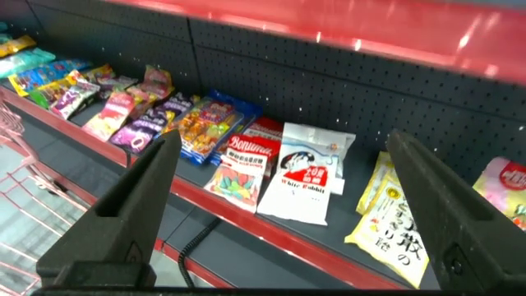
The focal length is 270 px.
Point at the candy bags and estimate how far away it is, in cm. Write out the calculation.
Pixel: (238, 156)
Opposite edges: (228, 201), (261, 136)
Size in pixels = sqrt((261 - 228)**2 + (201 - 136)**2) = 73 px
Real size ~ 17.2 cm
Depth = focal length * real size / size in pixels = 270 * 17.2 / 73 = 63.6 cm
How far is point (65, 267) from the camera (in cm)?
6.2
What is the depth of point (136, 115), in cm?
77.5
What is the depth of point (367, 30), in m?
0.206
